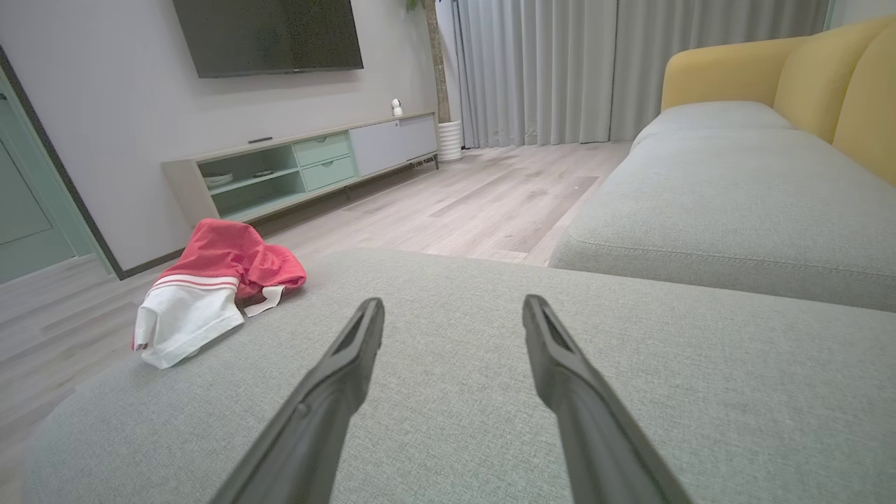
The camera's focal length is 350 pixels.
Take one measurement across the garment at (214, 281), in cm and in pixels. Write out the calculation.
Physical size ≈ 18.5 cm
Edge pixels: (132, 346), (263, 243)
Size in the image = √((263 − 132)² + (346 − 243)²) = 167 px
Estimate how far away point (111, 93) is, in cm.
159.4
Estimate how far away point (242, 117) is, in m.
2.104
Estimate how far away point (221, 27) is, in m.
1.836
